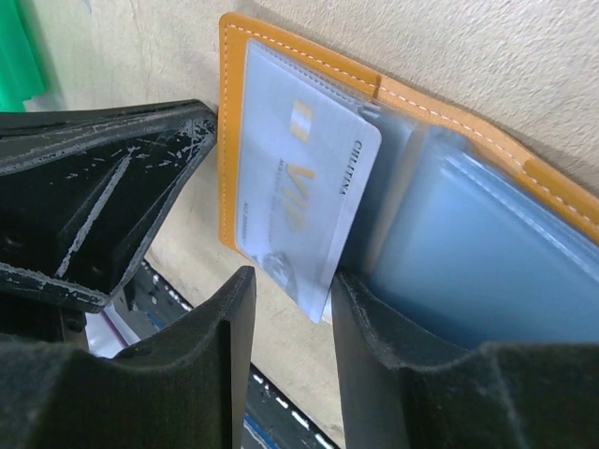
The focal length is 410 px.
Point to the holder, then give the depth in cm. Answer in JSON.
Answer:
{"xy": [454, 123], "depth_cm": 9.6}

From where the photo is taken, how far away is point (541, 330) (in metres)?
0.093

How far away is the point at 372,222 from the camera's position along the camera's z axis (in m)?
0.121

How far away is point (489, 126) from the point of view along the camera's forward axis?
0.092 m

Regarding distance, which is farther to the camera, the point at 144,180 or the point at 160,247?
the point at 160,247

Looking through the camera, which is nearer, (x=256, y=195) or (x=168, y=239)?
(x=256, y=195)

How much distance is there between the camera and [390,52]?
0.337 feet

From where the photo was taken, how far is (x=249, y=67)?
12.7 cm

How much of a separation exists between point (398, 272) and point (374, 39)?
0.204 feet

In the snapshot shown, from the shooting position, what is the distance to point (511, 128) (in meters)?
0.091

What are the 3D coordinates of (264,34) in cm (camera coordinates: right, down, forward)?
(-1.1, -5.7, 12.1)

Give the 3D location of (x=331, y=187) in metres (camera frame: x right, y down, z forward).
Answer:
(0.009, -0.011, 0.120)

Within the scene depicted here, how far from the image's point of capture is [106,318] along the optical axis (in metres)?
0.460

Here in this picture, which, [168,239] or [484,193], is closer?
[484,193]

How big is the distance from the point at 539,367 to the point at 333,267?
99mm

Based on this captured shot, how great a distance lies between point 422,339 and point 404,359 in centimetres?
1.7

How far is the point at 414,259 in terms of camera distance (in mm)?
109

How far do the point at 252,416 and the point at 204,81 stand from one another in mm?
229
